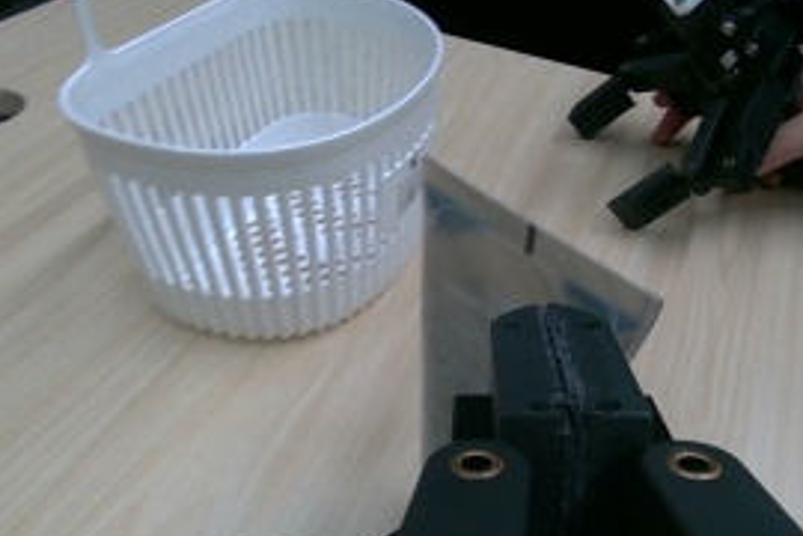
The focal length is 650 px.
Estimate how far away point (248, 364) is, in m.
0.276
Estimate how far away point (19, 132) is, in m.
0.375
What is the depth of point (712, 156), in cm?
33.2
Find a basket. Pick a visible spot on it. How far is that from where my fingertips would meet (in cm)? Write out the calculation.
Where the fingertips would meet: at (542, 358), depth ≈ 11.4 cm
Basket: at (254, 117), depth ≈ 33.6 cm
Ahead = object depth - fingertip depth = 33.6 - 11.4 = 22.2 cm
Right of the fingertips ≈ -13.1 cm
Down from the fingertips ≈ -11.1 cm
Distance = sqrt(ahead^2 + right^2 + down^2) = sqrt(22.2^2 + (-13.1)^2 + (-11.1)^2) = 28.1 cm
